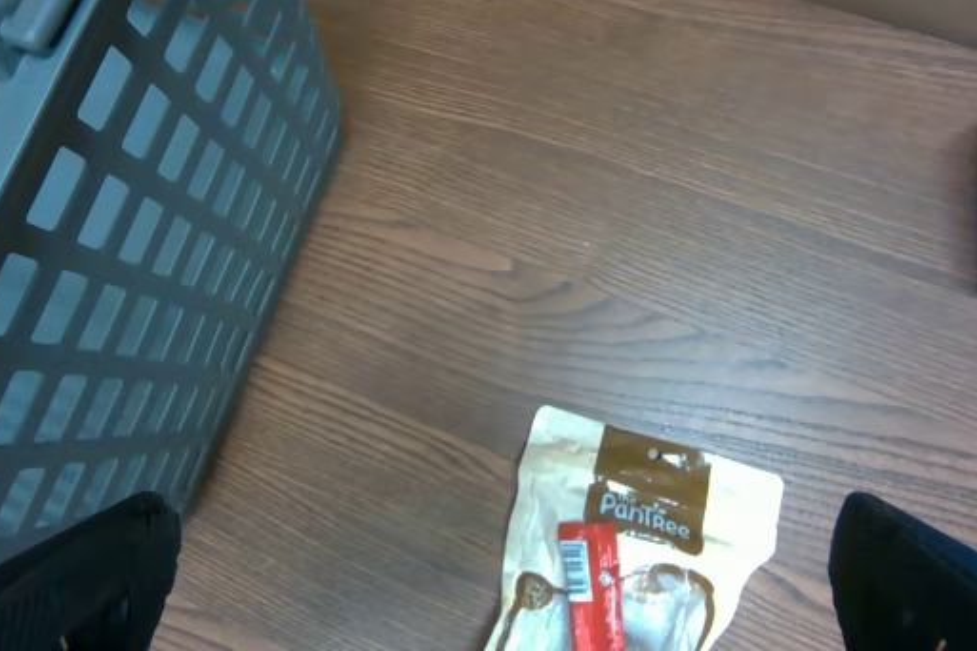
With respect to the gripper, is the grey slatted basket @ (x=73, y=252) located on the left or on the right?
left
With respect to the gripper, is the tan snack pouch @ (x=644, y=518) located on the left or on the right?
right
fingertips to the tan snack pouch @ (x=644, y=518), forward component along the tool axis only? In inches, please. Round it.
8
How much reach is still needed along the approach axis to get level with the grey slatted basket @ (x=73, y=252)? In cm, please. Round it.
12
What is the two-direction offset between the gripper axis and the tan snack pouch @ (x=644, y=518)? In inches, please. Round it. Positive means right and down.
(3, 8)
